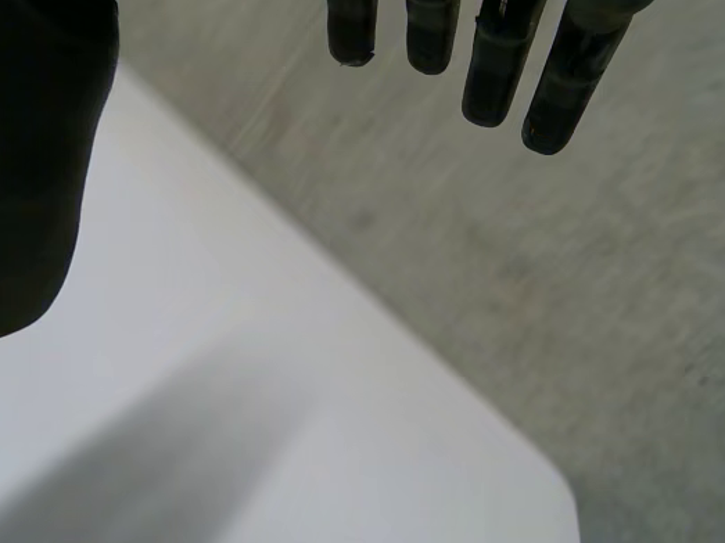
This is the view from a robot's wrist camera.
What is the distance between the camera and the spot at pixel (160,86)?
About 75.9 centimeters from the camera.
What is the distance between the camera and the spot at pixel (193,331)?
About 52.2 centimeters from the camera.
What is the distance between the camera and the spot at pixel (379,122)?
About 69.4 centimeters from the camera.
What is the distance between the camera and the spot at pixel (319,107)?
About 70.9 centimeters from the camera.
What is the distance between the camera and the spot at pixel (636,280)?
About 66.1 centimeters from the camera.
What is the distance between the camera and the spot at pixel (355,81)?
About 68.8 centimeters from the camera.
